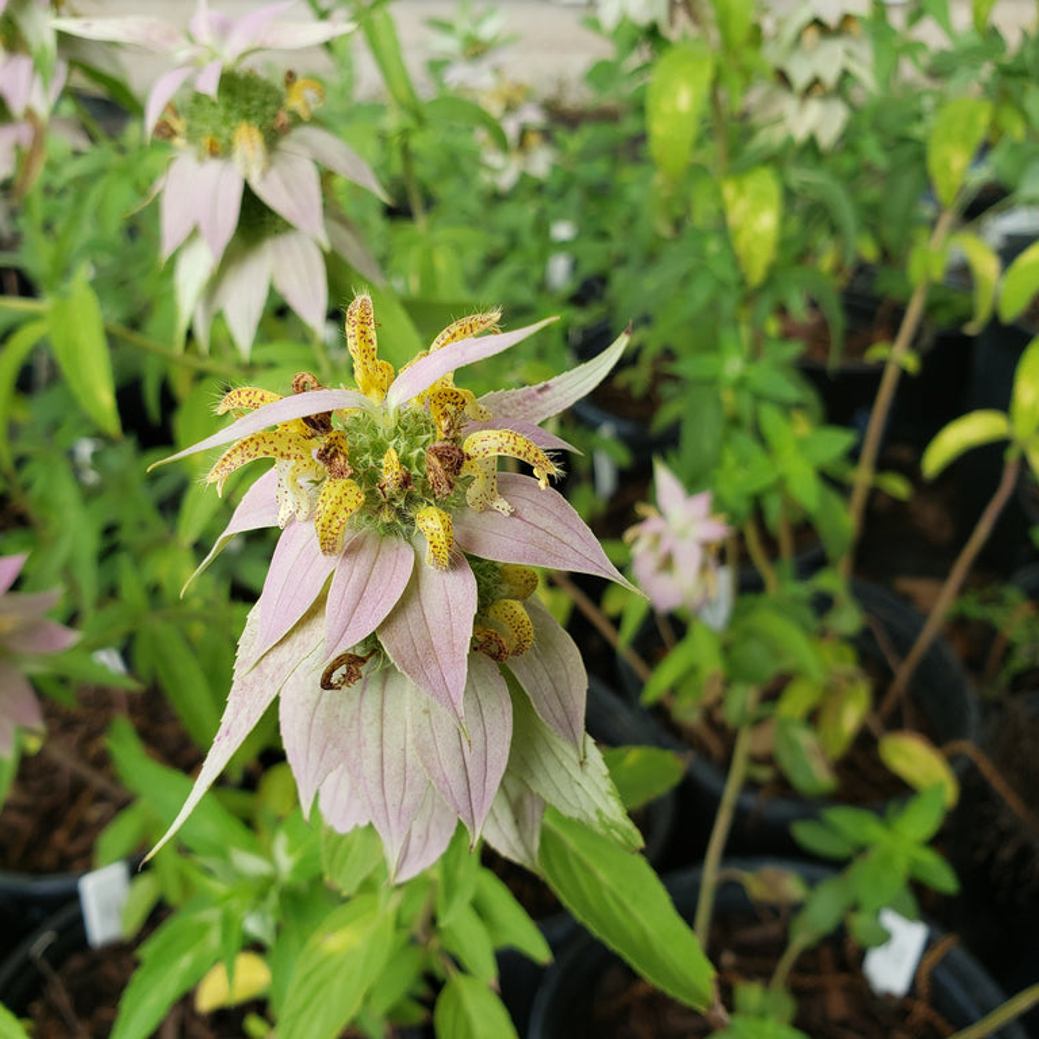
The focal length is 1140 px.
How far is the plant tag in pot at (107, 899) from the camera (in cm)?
38.7
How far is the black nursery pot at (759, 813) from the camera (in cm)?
47.9
